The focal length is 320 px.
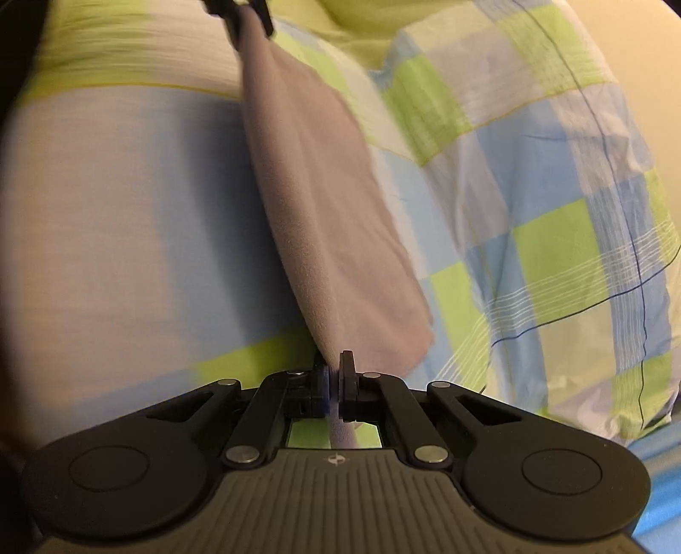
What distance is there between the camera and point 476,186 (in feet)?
1.472

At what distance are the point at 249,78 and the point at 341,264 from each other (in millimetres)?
118

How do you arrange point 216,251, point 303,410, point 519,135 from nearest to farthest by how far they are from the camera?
point 303,410, point 216,251, point 519,135

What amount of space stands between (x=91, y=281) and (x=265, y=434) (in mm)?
99

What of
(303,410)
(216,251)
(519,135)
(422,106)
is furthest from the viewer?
(422,106)

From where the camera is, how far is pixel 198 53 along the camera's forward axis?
166 mm

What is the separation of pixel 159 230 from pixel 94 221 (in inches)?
1.27

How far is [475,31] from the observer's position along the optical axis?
1.201ft

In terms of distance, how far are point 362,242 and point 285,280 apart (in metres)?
0.057

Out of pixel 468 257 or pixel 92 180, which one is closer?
pixel 92 180

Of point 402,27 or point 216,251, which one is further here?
point 402,27

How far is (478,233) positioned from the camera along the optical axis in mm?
469

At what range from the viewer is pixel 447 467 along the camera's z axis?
0.172 ft

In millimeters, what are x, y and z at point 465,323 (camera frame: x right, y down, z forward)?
(166, 44, 400)

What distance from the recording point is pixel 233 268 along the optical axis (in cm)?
15.3

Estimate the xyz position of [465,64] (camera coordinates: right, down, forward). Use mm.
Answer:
(204, -368, 394)

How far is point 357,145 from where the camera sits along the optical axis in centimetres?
24.4

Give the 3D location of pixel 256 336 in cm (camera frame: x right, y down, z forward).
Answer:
(-4.2, 2.3, 15.2)

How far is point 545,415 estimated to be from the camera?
466mm

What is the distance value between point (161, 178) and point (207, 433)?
12.6cm

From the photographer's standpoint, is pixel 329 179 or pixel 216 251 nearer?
pixel 216 251

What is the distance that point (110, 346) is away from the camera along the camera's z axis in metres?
0.100

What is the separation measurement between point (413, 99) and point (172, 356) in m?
0.522
